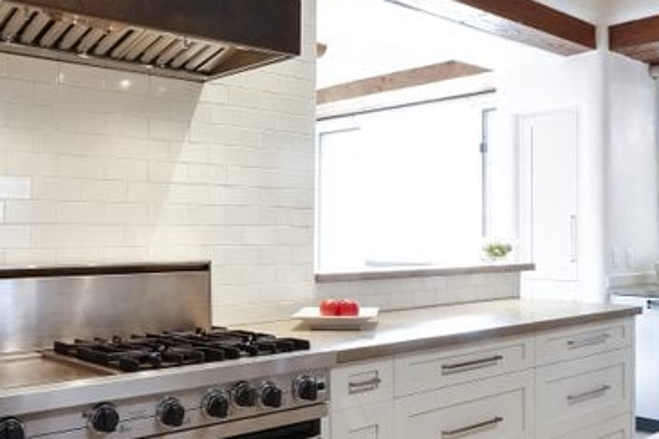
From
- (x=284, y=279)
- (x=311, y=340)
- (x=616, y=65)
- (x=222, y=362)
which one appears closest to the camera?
(x=222, y=362)

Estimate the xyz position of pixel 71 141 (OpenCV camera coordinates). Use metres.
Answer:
(-0.82, -0.25, 2.34)

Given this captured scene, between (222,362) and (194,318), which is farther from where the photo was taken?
(194,318)

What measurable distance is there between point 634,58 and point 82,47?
14.3 feet

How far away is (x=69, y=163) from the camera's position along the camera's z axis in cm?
234

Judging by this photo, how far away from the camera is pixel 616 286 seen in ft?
17.1

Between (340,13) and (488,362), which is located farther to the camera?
(340,13)

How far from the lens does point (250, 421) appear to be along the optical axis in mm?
2020

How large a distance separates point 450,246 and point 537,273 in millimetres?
1294

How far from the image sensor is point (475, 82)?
20.5ft

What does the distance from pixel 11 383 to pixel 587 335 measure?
2490 millimetres

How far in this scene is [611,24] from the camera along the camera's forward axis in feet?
17.4

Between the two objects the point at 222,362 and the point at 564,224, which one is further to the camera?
the point at 564,224

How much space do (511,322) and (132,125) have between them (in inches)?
62.7

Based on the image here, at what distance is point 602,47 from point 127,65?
3.81 meters

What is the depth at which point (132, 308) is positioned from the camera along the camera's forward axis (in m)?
2.41

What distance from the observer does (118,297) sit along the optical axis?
238 cm

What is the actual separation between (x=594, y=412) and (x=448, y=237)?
3436 mm

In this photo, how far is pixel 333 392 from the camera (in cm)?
227

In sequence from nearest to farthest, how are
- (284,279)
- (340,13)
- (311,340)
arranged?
(311,340) < (284,279) < (340,13)

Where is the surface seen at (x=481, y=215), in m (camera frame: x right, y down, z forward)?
(1.24, -0.02, 6.45)

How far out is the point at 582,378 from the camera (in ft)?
10.9

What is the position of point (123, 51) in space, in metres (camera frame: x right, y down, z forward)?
(-0.65, -0.53, 2.37)
